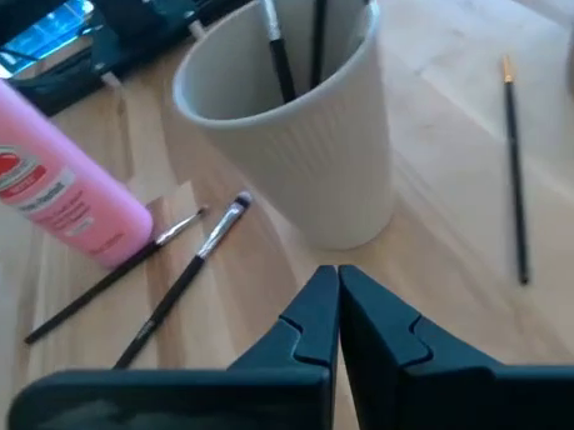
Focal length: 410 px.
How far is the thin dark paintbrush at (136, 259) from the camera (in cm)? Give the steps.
Actual size ≈ 14.1 cm
Opposite edges: (27, 343), (204, 208)
Size in the image = sqrt((204 - 27)^2 + (343 - 208)^2) = 223 px
Distance = focal length * actual size / size in the image = 410 * 14.1 / 223 = 25.9 cm
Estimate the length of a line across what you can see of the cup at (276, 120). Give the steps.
Actual size ≈ 7.2 cm
Opposite edges: (199, 127), (385, 112)
Size in the image = sqrt((385 - 199)^2 + (127 - 112)^2) = 187 px
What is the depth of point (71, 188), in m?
0.223
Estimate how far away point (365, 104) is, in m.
0.145
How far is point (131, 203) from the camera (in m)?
0.264
